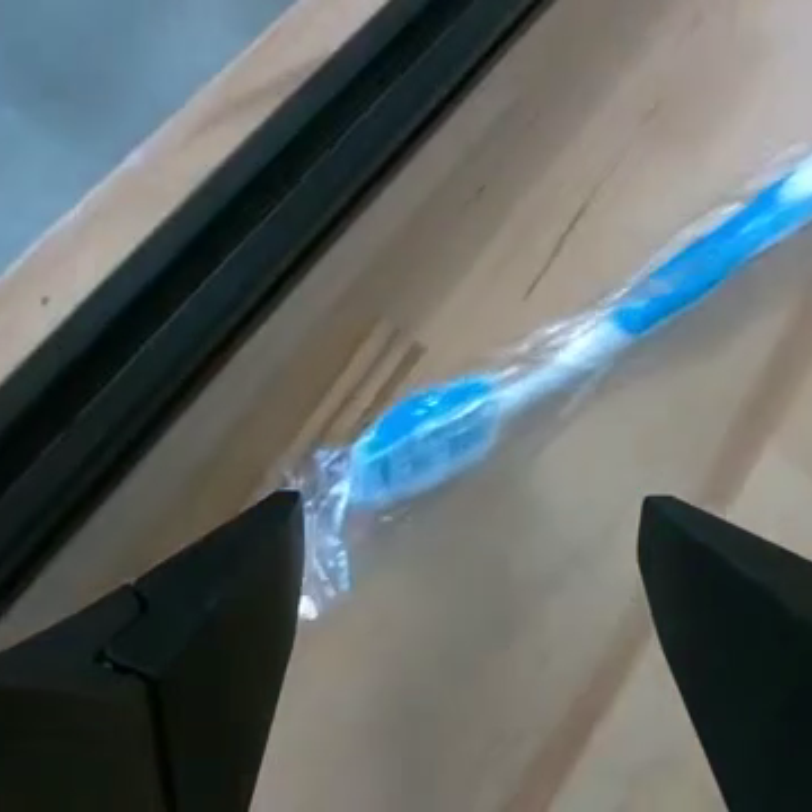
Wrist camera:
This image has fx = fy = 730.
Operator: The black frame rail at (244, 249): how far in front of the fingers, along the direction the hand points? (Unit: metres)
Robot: Around 0.040 m
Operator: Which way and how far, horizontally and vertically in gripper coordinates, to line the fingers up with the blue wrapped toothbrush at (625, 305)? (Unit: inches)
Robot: Right 1.4 in / up 1.0 in
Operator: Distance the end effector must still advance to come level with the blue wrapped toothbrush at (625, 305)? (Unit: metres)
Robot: Around 0.052 m
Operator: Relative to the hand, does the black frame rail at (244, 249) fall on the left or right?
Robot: Left
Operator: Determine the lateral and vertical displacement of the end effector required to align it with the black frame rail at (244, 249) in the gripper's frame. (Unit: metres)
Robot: Left 0.040 m / up 0.038 m
